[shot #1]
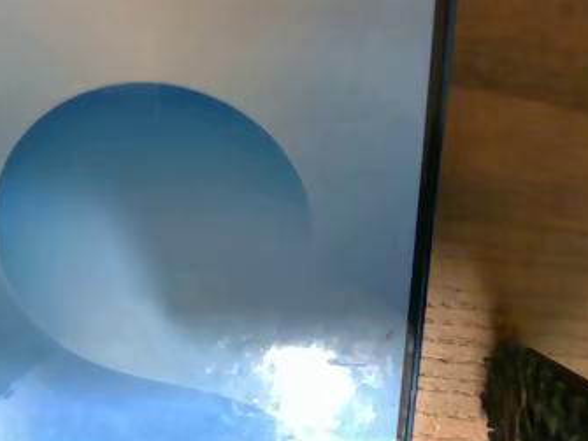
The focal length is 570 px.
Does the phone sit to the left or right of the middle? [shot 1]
left
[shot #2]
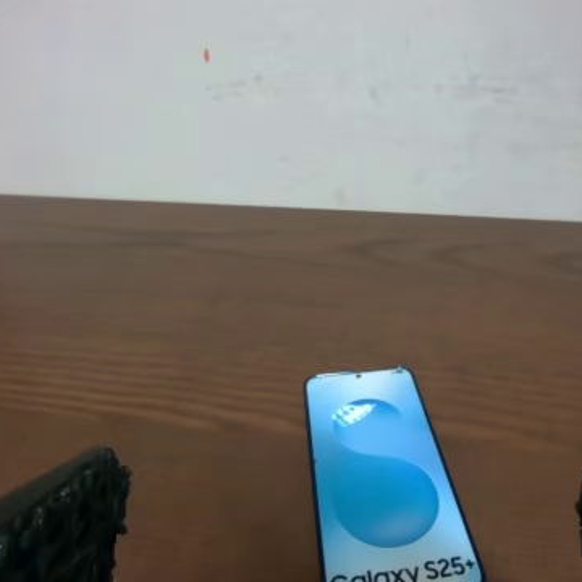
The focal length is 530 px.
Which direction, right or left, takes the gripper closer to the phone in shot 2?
right
